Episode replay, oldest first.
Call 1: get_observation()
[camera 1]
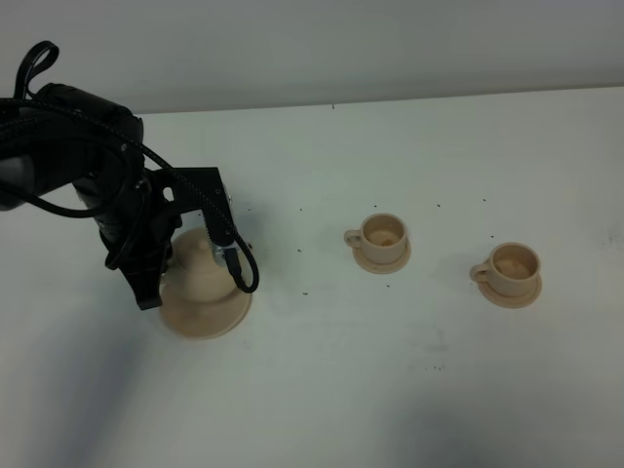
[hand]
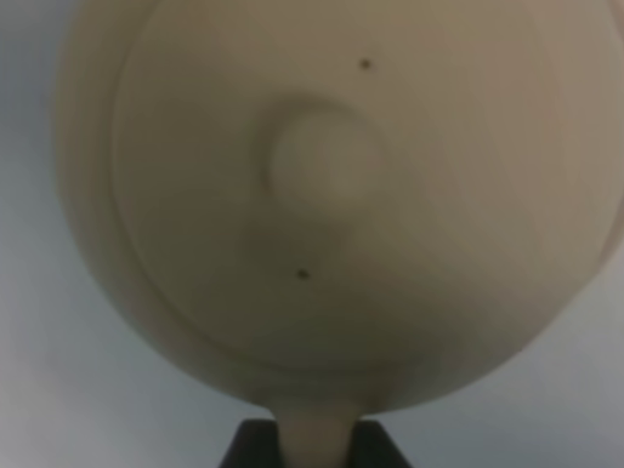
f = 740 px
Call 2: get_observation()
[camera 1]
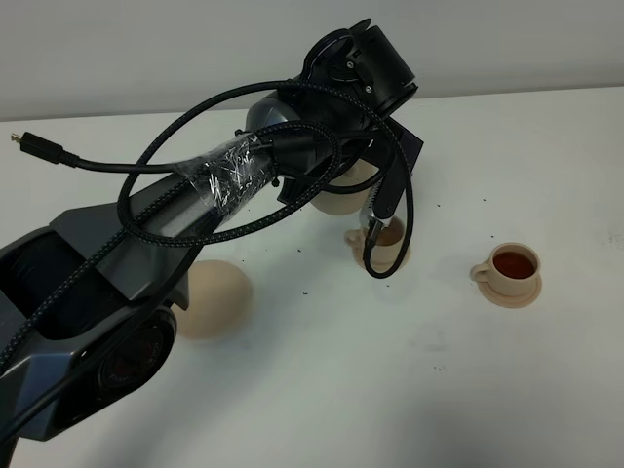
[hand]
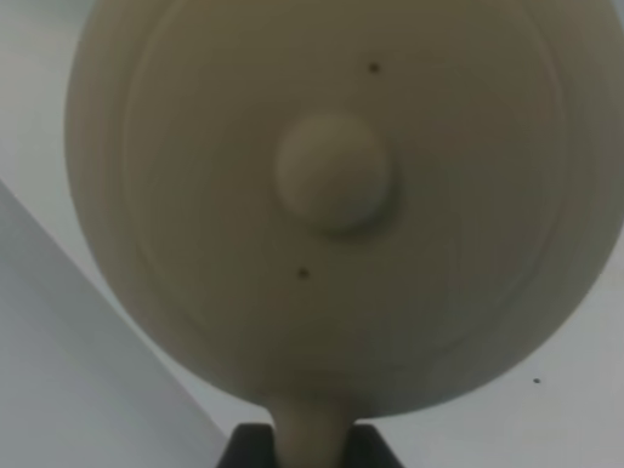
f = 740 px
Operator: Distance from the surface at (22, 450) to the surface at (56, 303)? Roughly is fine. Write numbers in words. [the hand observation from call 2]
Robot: Three inches
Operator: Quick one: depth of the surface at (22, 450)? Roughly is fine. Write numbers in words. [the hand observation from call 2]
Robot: Thirteen inches
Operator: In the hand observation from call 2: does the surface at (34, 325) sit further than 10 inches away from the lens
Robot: Yes
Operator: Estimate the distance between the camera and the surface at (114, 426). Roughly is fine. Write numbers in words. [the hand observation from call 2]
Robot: Fourteen inches
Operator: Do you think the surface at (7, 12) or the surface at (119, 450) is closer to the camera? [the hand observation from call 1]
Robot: The surface at (7, 12)
